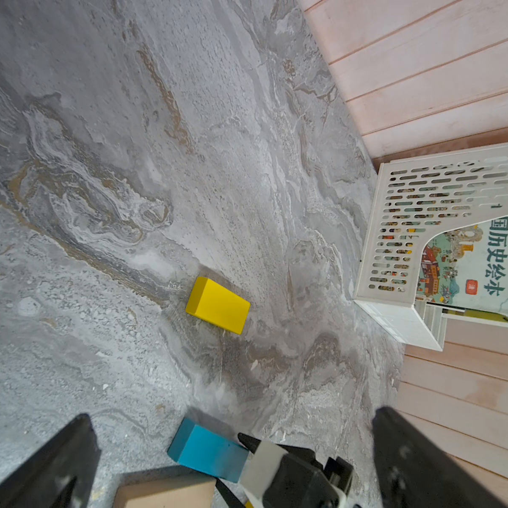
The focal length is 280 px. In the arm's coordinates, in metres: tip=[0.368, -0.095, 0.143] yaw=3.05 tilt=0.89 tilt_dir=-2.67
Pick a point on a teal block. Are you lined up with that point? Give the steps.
Teal block: at (200, 450)
Going straight down, the gripper lands at: (90, 338)
Error right in the picture ≈ 0.080 m
Error up in the picture ≈ -0.102 m
Picture right, in the arm's axes = (cos(yaw), sin(yaw)) = (cos(3.05), sin(3.05)) = (-0.996, 0.091)
Picture up, in the arm's axes = (-sin(yaw), cos(yaw)) = (-0.091, -0.996)
Move = error right × picture right + error up × picture up = 0.080 × (-0.996, 0.091) + (-0.102) × (-0.091, -0.996) = (-0.070, 0.109) m
Target = tip + move = (0.368, -0.095) + (-0.070, 0.109) = (0.298, 0.014) m
Distance to move = √((-0.070)² + 0.109²) = 0.130 m
Lined up (within 0.02 m)? 0.130 ≥ 0.02, so no
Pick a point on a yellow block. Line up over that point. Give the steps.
Yellow block: at (217, 305)
Going straight down, the gripper lands at: (90, 338)
Error right in the picture ≈ 0.097 m
Error up in the picture ≈ 0.009 m
Picture right, in the arm's axes = (cos(yaw), sin(yaw)) = (cos(3.05), sin(3.05)) = (-0.996, 0.091)
Picture up, in the arm's axes = (-sin(yaw), cos(yaw)) = (-0.091, -0.996)
Move = error right × picture right + error up × picture up = 0.097 × (-0.996, 0.091) + 0.009 × (-0.091, -0.996) = (-0.097, 0.000) m
Target = tip + move = (0.368, -0.095) + (-0.097, 0.000) = (0.271, -0.095) m
Distance to move = √((-0.097)² + 0.000²) = 0.097 m
Lined up before moving (within 0.02 m)? 0.097 ≥ 0.02, so no
